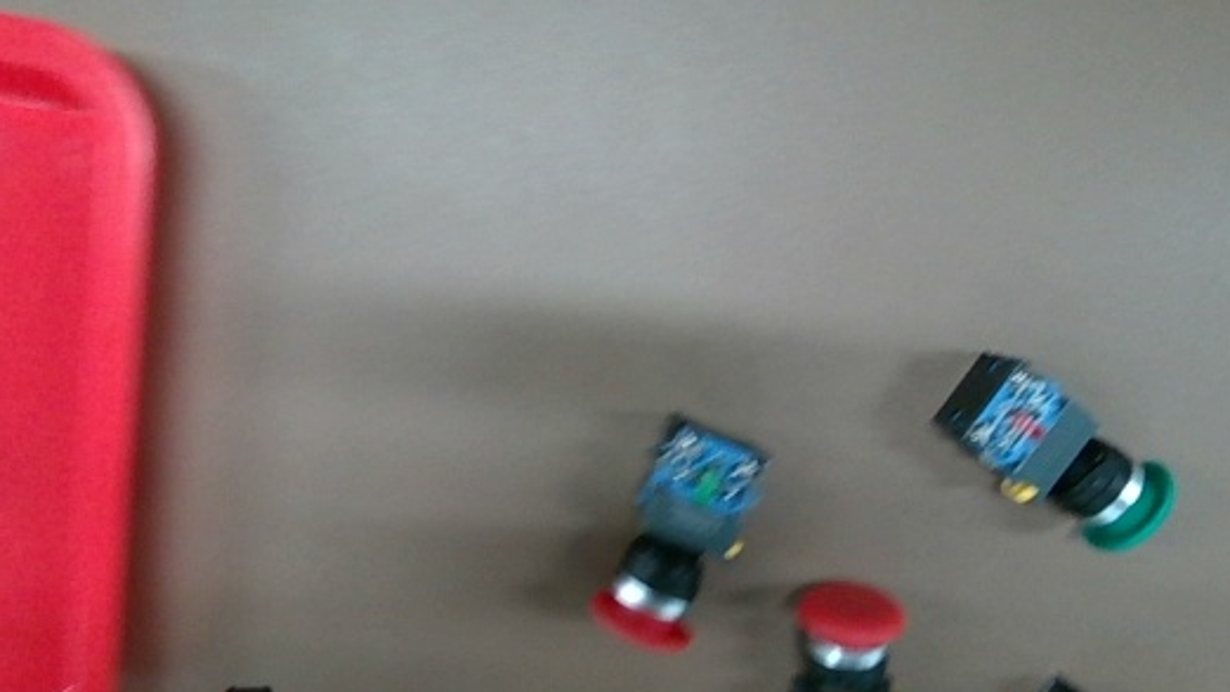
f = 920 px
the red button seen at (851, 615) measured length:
3.9 centimetres.
